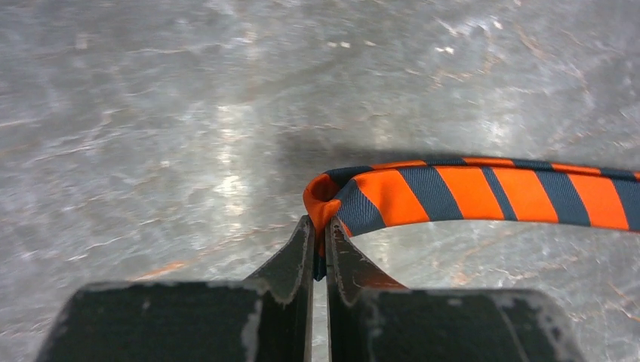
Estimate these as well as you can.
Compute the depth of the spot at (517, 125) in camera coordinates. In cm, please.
20.3 cm.

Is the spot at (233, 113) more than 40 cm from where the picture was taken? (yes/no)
No.

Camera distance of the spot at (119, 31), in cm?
16.5 cm.

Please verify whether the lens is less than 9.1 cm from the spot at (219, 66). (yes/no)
No.

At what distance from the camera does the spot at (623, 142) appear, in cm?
21.4 cm.

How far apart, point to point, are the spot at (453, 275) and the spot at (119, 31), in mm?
249 mm.

